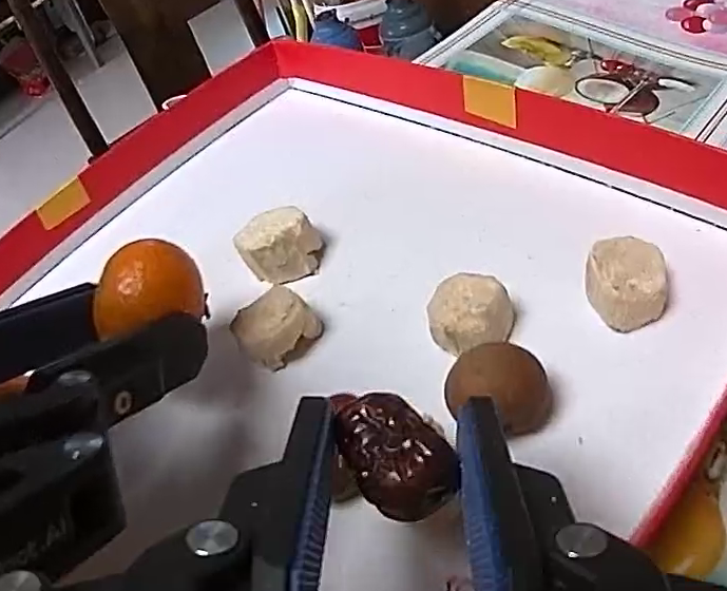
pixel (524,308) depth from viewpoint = 17.9 cm
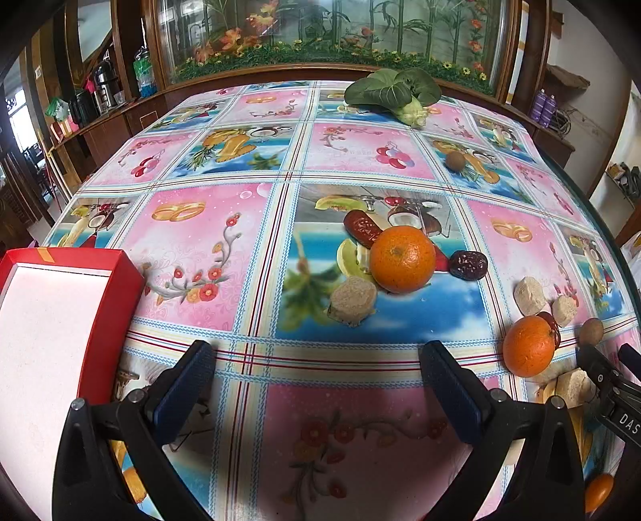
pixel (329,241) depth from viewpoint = 15.0 cm
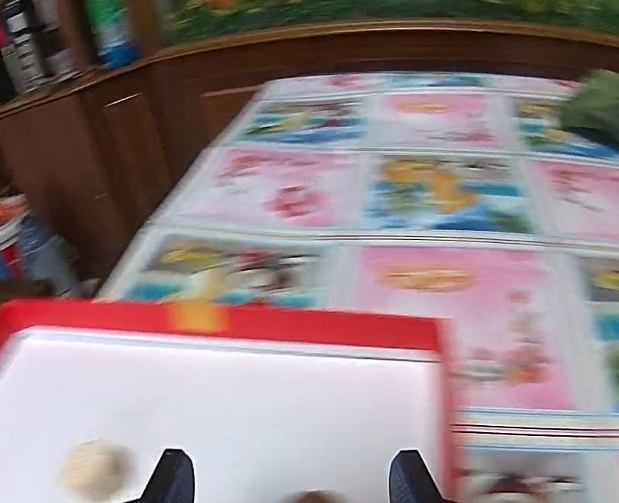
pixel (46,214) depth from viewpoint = 149.2 cm
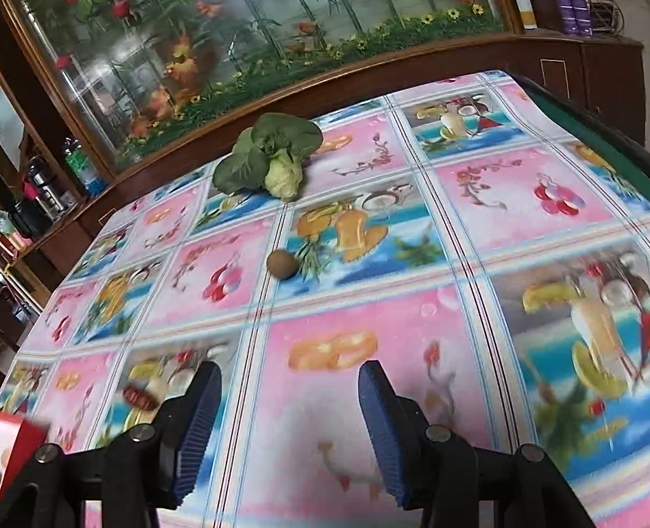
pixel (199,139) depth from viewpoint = 112.1 cm
